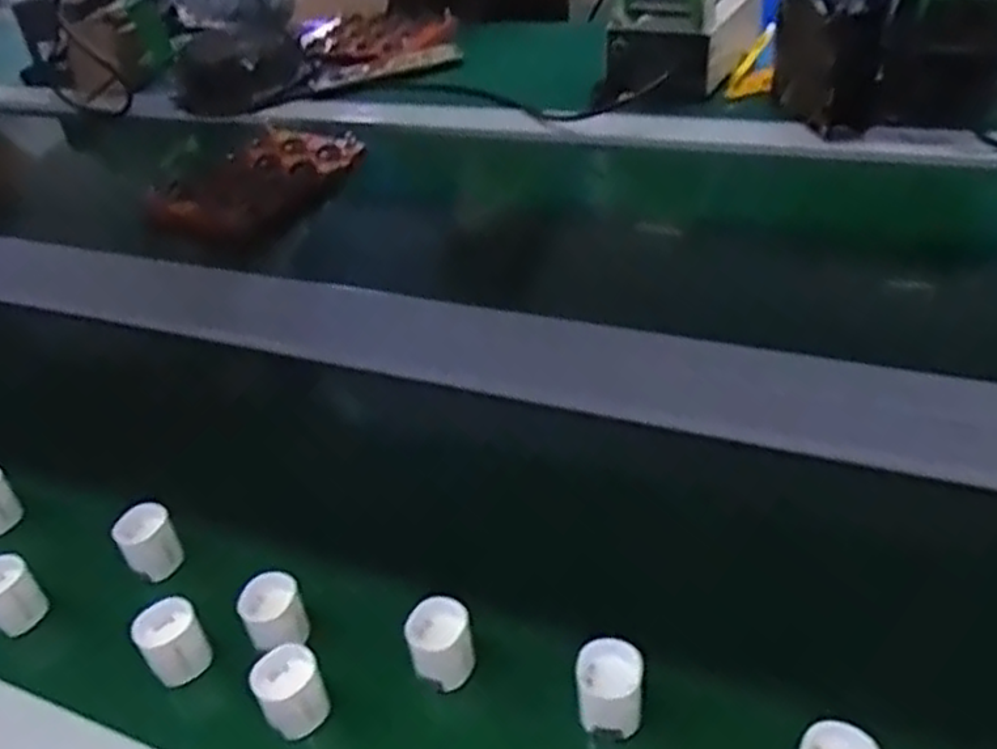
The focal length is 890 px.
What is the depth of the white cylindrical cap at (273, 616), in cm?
47.6
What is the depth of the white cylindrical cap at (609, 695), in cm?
41.8
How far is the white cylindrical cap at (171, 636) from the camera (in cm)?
47.6
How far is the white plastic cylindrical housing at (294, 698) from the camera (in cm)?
44.5
